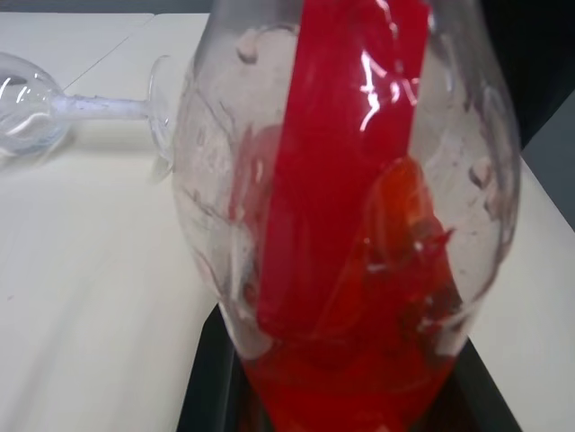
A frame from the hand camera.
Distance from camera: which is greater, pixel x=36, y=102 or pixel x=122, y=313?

Pixel x=36, y=102

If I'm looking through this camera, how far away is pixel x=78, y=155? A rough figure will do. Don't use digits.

Twenty-five centimetres

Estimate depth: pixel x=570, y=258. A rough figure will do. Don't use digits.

Eighteen centimetres

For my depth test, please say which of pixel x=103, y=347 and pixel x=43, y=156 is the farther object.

Pixel x=43, y=156

